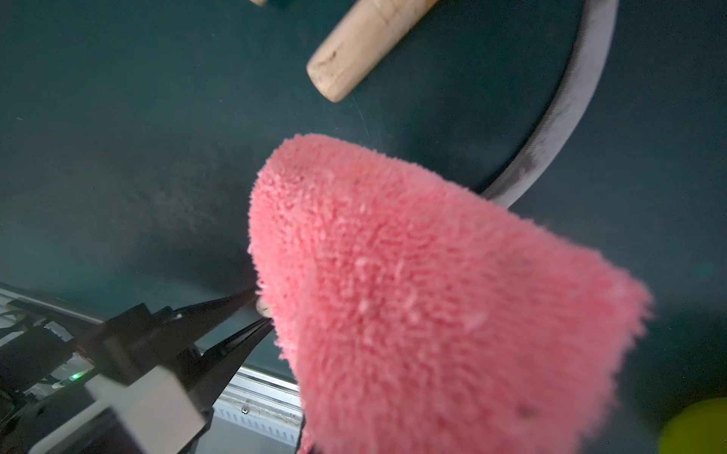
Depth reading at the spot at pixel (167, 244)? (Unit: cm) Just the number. 25.6
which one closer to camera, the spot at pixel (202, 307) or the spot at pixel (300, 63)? spot at pixel (300, 63)
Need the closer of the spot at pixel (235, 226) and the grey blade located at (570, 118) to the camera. grey blade located at (570, 118)
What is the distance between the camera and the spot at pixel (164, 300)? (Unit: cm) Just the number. 30.0
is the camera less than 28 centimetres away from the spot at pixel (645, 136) yes
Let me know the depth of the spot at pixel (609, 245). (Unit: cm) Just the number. 15.2
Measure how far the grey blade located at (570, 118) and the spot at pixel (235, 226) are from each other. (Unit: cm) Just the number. 24.6
